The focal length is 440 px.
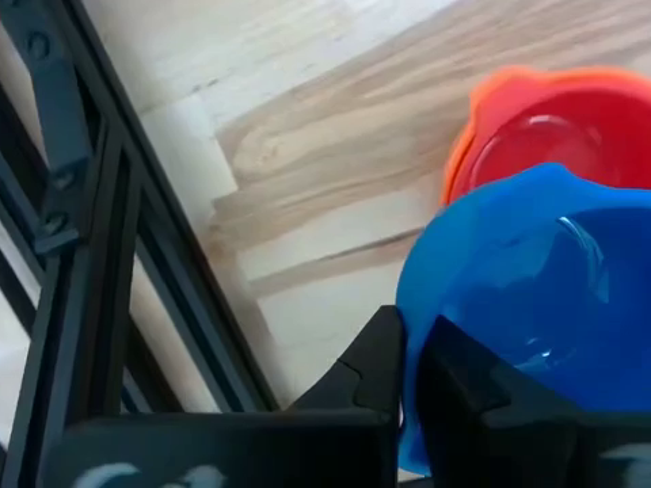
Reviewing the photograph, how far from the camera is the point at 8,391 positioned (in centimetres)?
26.7

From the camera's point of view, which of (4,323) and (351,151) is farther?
(4,323)

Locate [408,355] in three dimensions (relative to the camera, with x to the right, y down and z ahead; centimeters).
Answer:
(1.7, 2.2, 8.7)

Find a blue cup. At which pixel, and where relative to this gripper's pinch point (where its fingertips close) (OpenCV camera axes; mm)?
(604, 305), offset (58, -3, 7)

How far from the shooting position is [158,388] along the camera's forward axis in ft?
0.799

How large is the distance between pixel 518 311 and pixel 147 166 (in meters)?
0.161

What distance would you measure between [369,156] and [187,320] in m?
0.115

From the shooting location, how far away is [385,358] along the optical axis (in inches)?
2.93

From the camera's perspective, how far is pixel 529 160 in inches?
6.81

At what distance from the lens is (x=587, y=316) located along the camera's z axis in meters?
0.118

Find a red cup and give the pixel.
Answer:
[597,129]

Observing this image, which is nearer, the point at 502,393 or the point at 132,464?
the point at 132,464

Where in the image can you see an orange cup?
(465, 136)

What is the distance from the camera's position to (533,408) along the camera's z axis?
56 mm

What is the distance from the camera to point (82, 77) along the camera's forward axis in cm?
17.6

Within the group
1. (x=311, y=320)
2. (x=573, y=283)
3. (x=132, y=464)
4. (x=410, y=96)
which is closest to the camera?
(x=132, y=464)

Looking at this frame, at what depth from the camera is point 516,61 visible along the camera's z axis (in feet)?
0.547

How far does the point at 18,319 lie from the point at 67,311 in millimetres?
135

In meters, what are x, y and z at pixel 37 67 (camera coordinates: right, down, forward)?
(-0.108, -0.067, 0.175)

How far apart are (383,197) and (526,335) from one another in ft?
0.302
